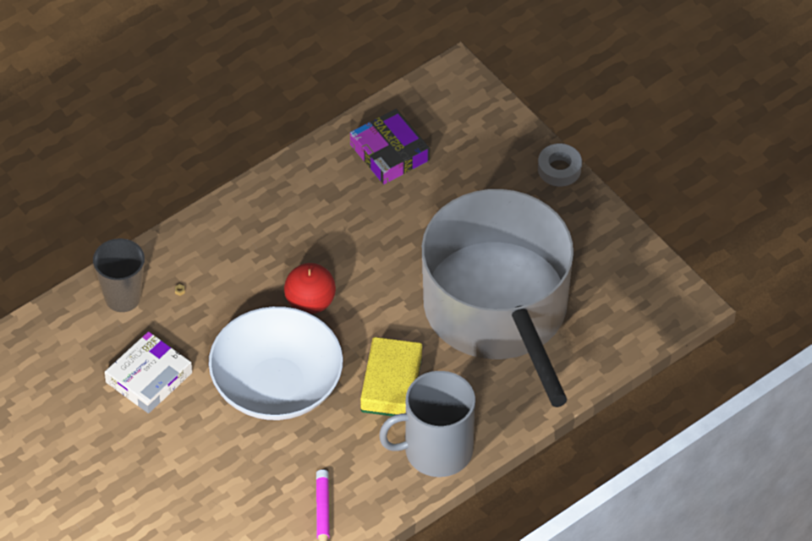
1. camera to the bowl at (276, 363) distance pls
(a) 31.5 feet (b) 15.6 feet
(b)
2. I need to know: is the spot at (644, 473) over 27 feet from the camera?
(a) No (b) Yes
(a)
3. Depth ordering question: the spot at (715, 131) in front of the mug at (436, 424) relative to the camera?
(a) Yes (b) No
(b)
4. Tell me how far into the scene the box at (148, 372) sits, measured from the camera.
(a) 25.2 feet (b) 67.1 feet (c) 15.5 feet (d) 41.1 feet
(c)
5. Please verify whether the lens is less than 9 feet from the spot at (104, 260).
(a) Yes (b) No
(b)
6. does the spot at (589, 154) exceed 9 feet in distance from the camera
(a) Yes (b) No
(a)
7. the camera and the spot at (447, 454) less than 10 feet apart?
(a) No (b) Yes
(a)
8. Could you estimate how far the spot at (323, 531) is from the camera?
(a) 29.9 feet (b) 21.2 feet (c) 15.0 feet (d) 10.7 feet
(c)
